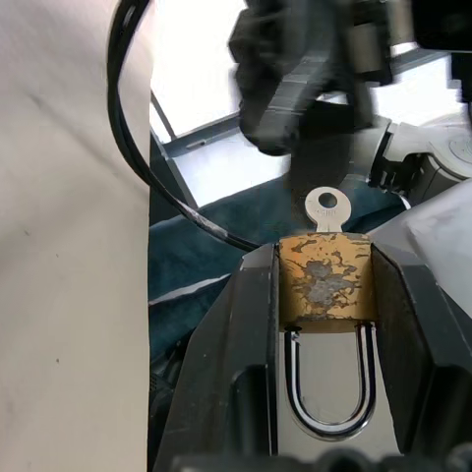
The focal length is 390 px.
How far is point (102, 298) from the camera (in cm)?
19.8
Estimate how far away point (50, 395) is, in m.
0.14
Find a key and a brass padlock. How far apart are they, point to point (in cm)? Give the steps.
Key: pixel (324, 211), depth ≈ 11.2 cm
Brass padlock: pixel (323, 277), depth ≈ 9.2 cm
Offset across the image ≈ 1.7 cm
Depth offset = 11.2 − 9.2 = 2.0 cm
Distance = √(offset across the image² + depth offset²) = √(1.7² + 2.0²) = 2.6 cm
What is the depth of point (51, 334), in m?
0.16
